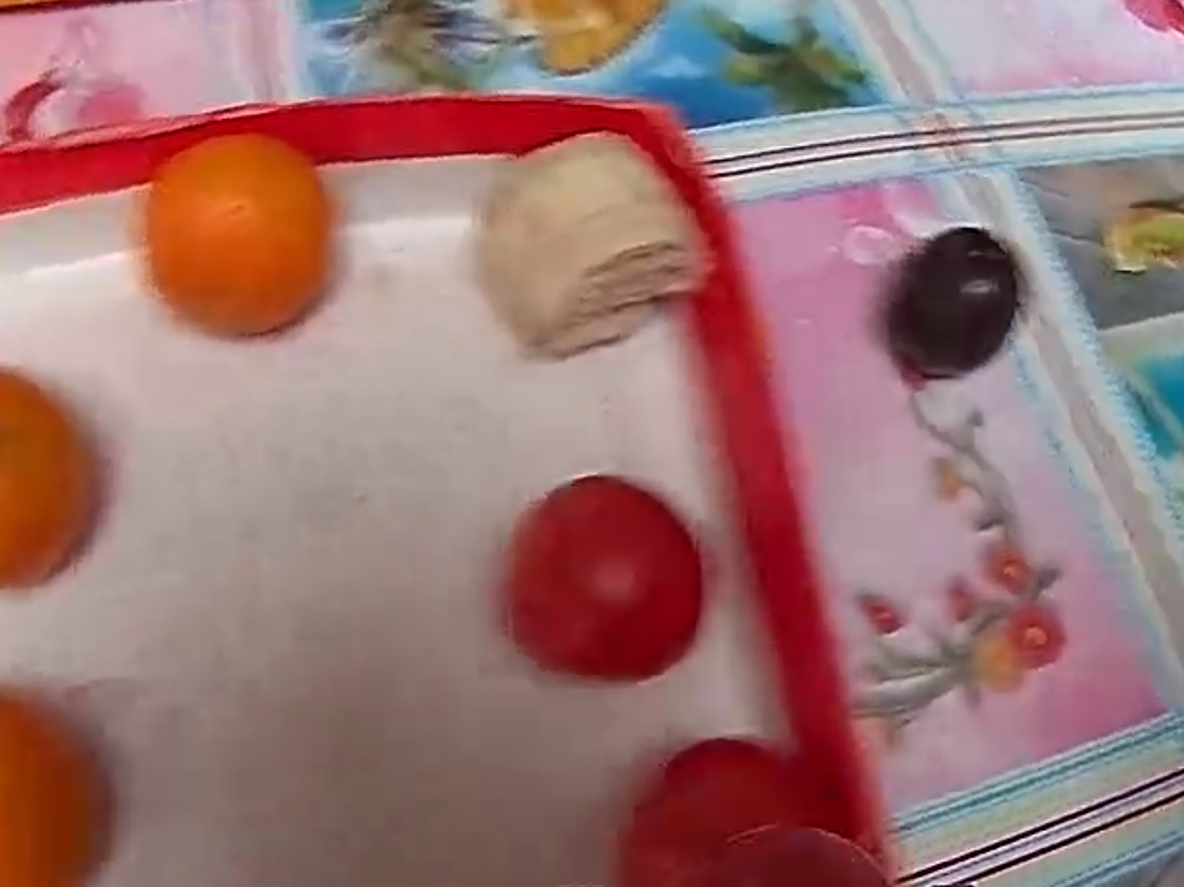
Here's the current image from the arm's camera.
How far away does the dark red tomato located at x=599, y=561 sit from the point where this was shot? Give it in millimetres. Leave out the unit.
173
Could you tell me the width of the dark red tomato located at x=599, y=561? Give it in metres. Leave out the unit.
0.029
